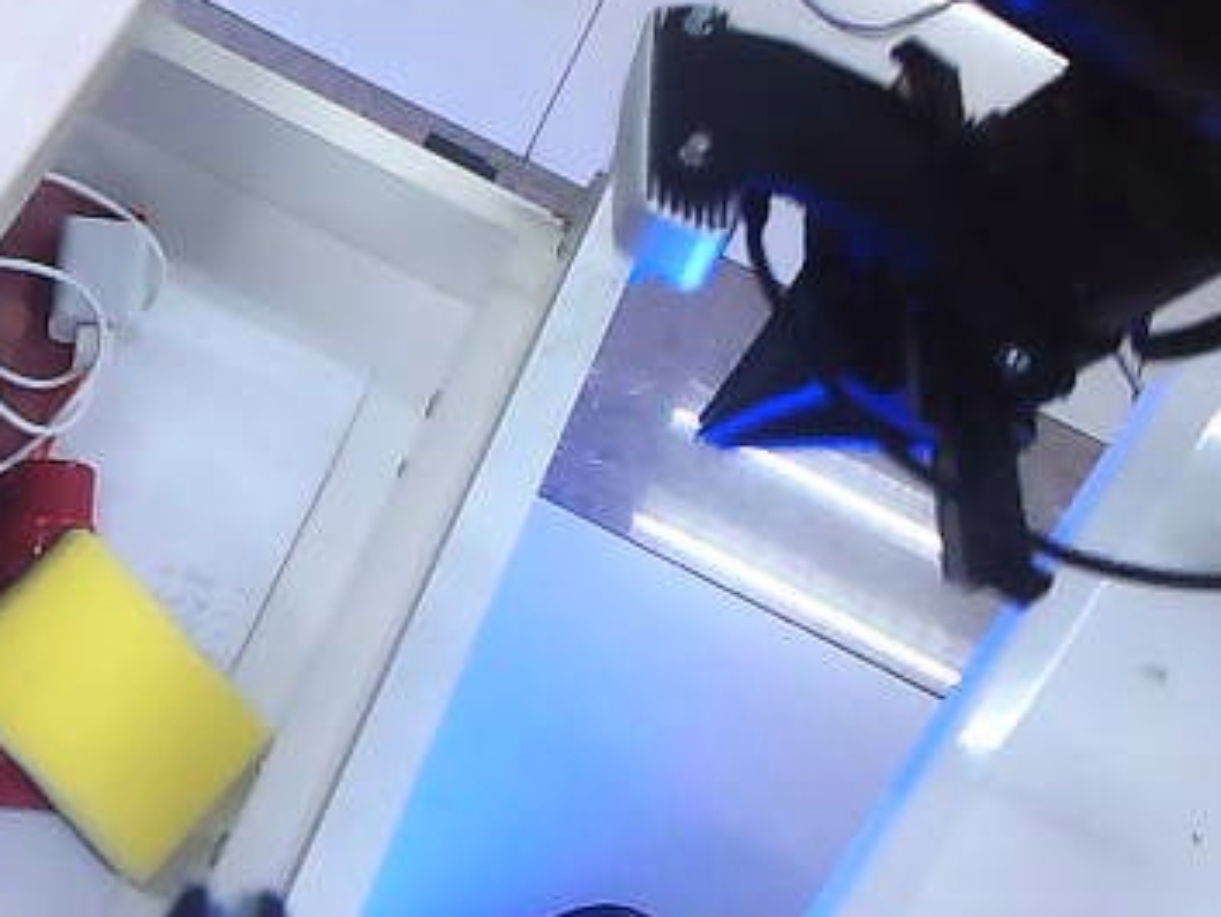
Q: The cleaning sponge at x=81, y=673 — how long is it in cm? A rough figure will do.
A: approximately 10 cm
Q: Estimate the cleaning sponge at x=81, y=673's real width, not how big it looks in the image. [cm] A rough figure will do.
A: approximately 7 cm
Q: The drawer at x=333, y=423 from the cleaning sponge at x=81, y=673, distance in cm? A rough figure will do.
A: approximately 16 cm
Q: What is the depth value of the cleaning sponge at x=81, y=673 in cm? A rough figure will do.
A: approximately 54 cm
